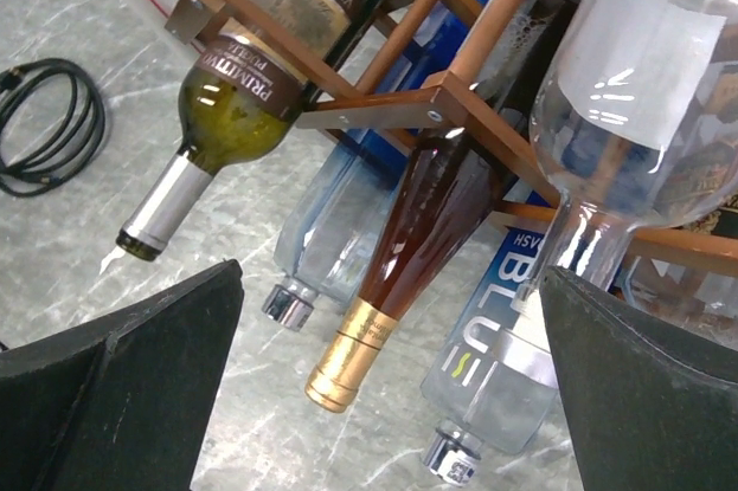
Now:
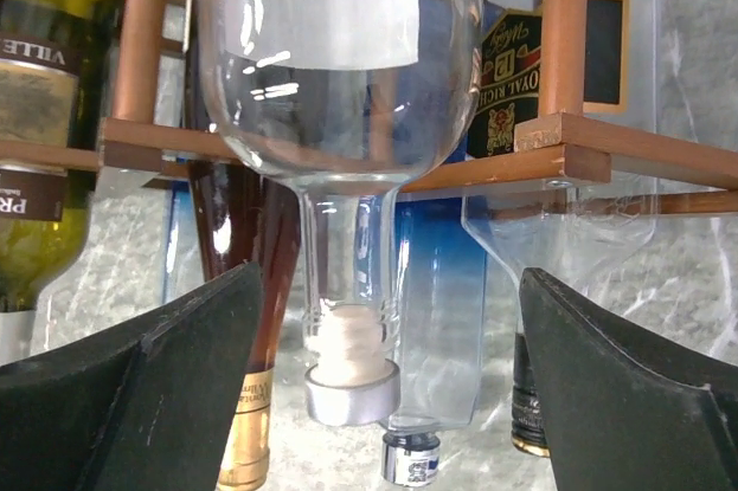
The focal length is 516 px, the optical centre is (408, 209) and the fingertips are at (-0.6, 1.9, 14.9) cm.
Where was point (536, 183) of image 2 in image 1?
out of view
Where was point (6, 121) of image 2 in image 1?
[292, 28]
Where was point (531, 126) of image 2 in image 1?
out of view
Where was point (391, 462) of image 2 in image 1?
[439, 450]
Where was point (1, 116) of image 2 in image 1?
[291, 23]
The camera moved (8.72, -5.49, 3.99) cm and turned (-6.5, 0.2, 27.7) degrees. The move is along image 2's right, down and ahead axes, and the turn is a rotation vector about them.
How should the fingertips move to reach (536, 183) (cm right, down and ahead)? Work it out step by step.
In image 1: out of view, so can't triangulate
Depth by eye ≈ 15.4 cm
Right of the camera = (x - centre x) * depth / focal length = (536 - 408) * 15.4 / 516 = 3.8 cm
Down from the camera = (y - centre y) * depth / focal length = (183 - 209) * 15.4 / 516 = -0.8 cm
From the fingertips = (right, down, depth) - fingertips = (3.8, -0.8, 15.4) - (-0.6, 1.9, 14.9) = (4.4, -2.7, 0.5) cm
Would the fingertips close on that exact spot? no
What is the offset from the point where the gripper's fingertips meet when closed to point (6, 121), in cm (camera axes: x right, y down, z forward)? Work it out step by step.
In image 1: (292, 28)
Lens distortion: small
Corrected for the turn = (292, 28) rotated by (6.5, -0.2, -27.7) degrees = (197, 41)
Shift in x = 197 - 6 = 191 px
Pixels from centre = 197 - 408 = -211 px
Depth = (focal length * move right - pixels from centre * move ahead) / shift = (516 * 8.72 - (-211) * 3.99) / 191 = (4499.52 - (-841.89)) / 191 = 5341.41 / 191 = 28.0 cm
Right of the camera ≈ -22.1 cm
Down from the camera ≈ -4.9 cm
From the fingertips = (right, down, depth) - fingertips = (-22.1, -4.9, 28.0) - (-0.6, 1.9, 14.9) = (-21.5, -6.8, 13.1) cm
Would the fingertips close on that exact spot? no
